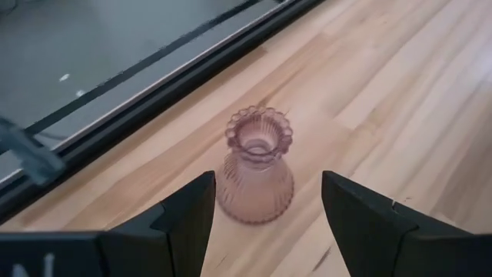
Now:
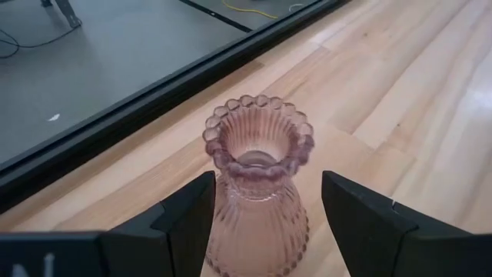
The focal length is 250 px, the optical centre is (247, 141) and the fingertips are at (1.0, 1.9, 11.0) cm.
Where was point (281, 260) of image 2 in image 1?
[272, 209]
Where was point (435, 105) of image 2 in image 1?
[410, 92]
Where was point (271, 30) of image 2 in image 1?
[276, 18]
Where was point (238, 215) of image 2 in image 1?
[245, 179]
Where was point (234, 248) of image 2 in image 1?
[241, 199]
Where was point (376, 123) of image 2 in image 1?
[356, 108]
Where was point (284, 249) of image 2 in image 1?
[275, 202]
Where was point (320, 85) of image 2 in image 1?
[315, 72]
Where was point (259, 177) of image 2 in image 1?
[258, 161]
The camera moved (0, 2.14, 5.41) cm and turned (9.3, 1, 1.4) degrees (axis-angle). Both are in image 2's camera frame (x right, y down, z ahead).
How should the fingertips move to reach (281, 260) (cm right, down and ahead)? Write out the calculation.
Match in image 1: (272, 209)
Lens distortion: small
Without the rotation = (272, 209) rotated by (-9.3, -1, -1.4) degrees = (271, 254)
Shift in x = 271 - 281 = -10 px
Pixels from centre = 271 - 247 = 24 px
Depth = (focal length × move right - pixels from centre × move ahead) / shift = (250 × 0 - 24 × 5.41) / (-10) = (0 - 129.84) / (-10) = -129.84 / (-10) = 13.0 cm
Right of the camera = (x - centre x) × depth / focal length = (281 - 247) × 13.0 / 250 = 1.8 cm
Down from the camera = (y - centre y) × depth / focal length = (260 - 141) × 13.0 / 250 = 6.2 cm
Offset = (right, down, depth) - fingertips = (1.8, 6.2, 13.0) - (1.0, 1.9, 11.0) = (0.8, 4.3, 2.0) cm
Between the fingers? no
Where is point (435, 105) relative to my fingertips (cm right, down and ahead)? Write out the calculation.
Match in image 1: (410, 92)
Lens distortion: small
Without the rotation = (410, 92) rotated by (-9.3, -1, -1.4) degrees = (400, 130)
Shift in x = 400 - 435 = -35 px
Pixels from centre = 400 - 247 = 153 px
Depth = (focal length × move right - pixels from centre × move ahead) / shift = (250 × 0 - 153 × 5.41) / (-35) = (0 - 827.73) / (-35) = -827.73 / (-35) = 23.6 cm
Right of the camera ≈ 17.9 cm
Down from the camera ≈ -3.4 cm
Offset = (right, down, depth) - fingertips = (17.9, -3.4, 23.6) - (1.0, 1.9, 11.0) = (16.9, -5.3, 12.6) cm
Between the fingers? no
